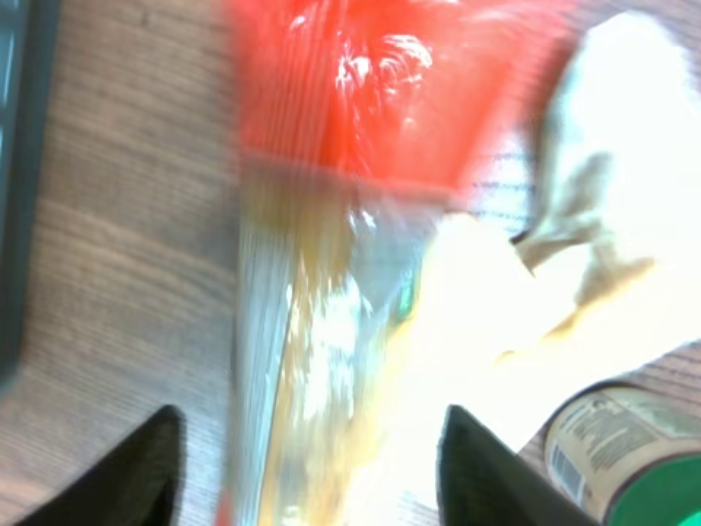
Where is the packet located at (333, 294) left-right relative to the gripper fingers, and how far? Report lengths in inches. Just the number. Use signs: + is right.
+0.5

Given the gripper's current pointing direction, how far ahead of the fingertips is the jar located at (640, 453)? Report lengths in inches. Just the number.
2.3

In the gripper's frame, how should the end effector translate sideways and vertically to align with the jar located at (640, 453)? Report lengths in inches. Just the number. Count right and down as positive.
[+5.1, +2.8]

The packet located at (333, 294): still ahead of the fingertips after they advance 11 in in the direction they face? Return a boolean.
false

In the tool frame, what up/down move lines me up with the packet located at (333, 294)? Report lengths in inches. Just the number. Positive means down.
+1.5

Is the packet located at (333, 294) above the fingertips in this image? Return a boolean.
true

